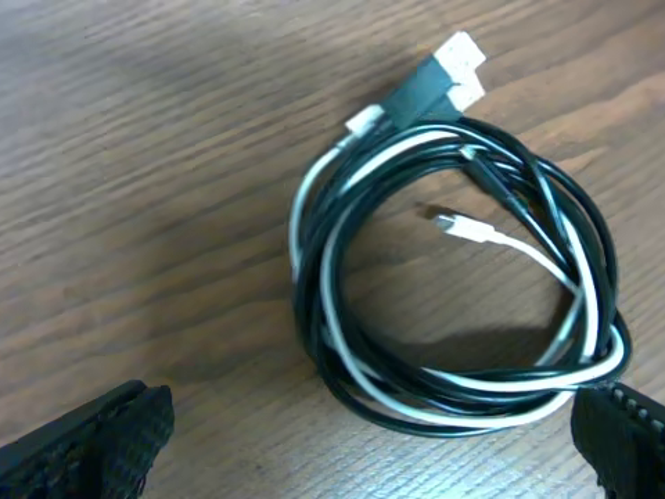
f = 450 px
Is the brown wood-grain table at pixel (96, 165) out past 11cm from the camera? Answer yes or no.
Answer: Yes
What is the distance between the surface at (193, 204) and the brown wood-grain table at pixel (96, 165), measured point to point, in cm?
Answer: 4.5cm
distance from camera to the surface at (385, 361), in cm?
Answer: 15.6cm
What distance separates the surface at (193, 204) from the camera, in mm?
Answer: 191mm
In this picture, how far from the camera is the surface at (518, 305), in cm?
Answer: 17.6cm
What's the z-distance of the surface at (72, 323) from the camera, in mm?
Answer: 180mm
